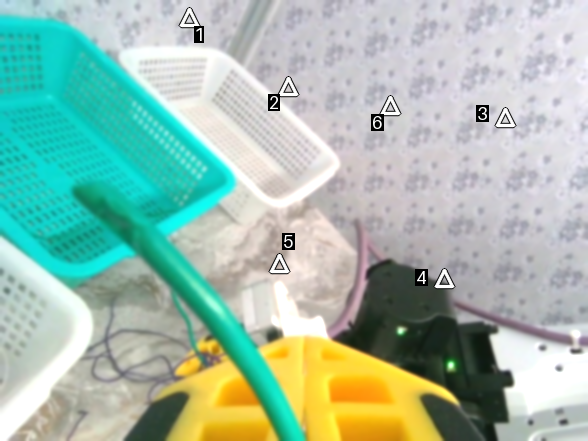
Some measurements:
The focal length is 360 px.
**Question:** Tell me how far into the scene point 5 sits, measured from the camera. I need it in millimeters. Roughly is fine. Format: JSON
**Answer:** {"answer_mm": 588}

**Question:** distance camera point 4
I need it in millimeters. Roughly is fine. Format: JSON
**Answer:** {"answer_mm": 720}

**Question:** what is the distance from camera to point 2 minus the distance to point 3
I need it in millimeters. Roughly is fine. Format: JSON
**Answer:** {"answer_mm": 197}

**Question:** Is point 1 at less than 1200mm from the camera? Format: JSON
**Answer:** {"answer": true}

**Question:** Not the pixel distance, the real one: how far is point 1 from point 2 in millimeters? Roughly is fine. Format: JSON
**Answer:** {"answer_mm": 230}

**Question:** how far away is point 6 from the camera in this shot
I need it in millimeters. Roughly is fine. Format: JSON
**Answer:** {"answer_mm": 673}

